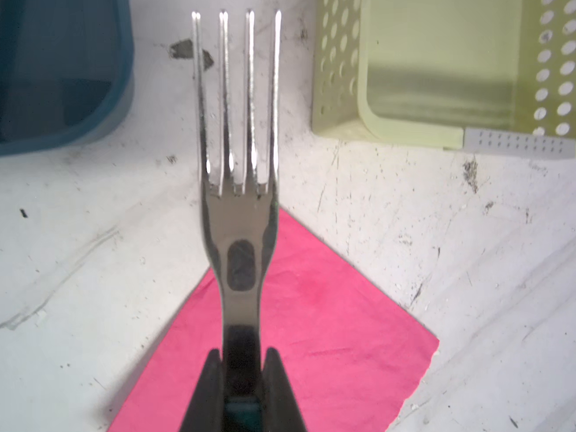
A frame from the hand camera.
the spot at pixel x=439, y=77 depth estimate = 27 cm
shallower of the spot at pixel x=518, y=202 and the spot at pixel x=184, y=176 = the spot at pixel x=184, y=176
the spot at pixel x=446, y=205 depth value = 28 cm
farther object (the spot at pixel x=477, y=304 | the spot at pixel x=331, y=290) = the spot at pixel x=477, y=304
measured depth of the spot at pixel x=396, y=195 = 27 cm
